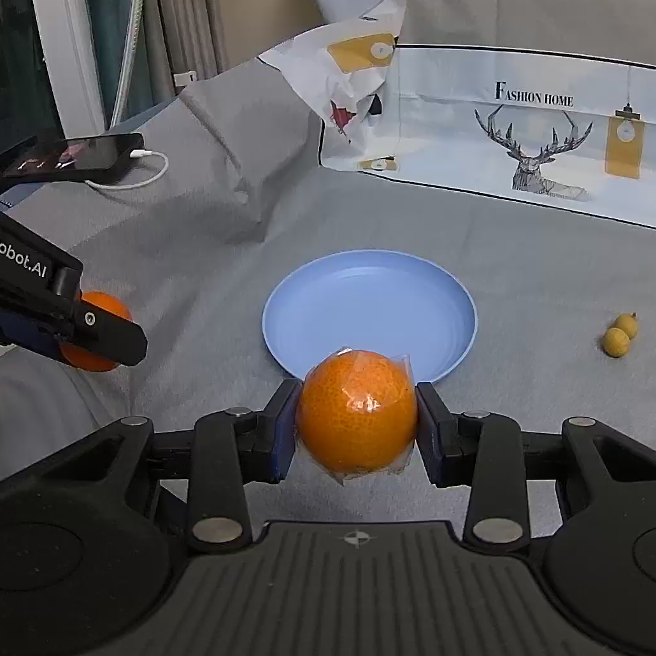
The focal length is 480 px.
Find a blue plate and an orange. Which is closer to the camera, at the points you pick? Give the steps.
Blue plate: pixel (386, 302), depth ~ 47.2 cm
Orange: pixel (357, 400), depth ~ 11.4 cm
Comparison: 11.4 < 47.2
Closer to the camera: orange
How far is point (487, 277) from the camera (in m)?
0.51
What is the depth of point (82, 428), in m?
0.31
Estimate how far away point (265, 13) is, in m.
0.99
